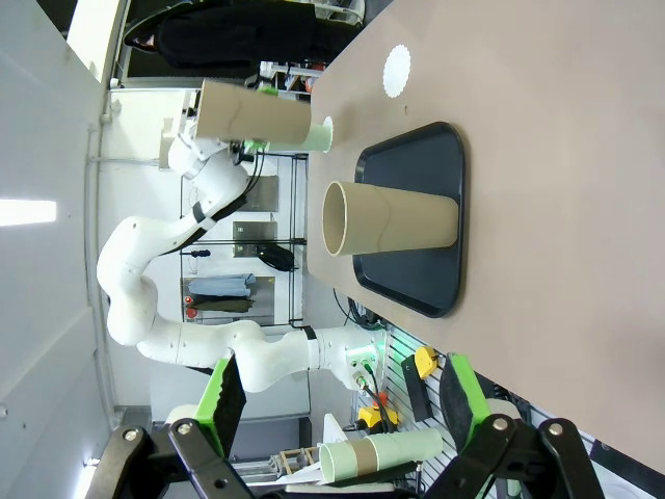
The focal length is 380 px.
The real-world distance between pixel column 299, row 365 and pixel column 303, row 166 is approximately 138.2 in.
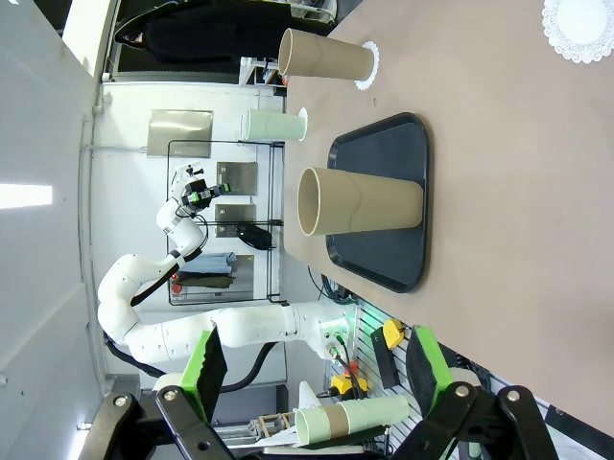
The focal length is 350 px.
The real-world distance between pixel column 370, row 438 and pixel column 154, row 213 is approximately 150.1 in.
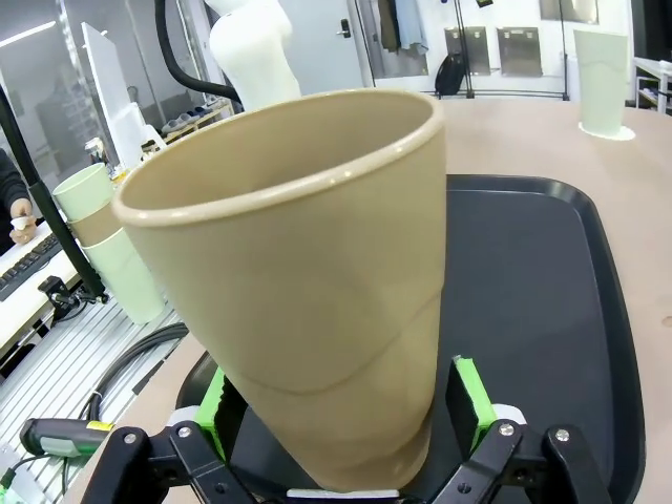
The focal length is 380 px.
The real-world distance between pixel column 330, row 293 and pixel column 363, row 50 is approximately 153.0 in.
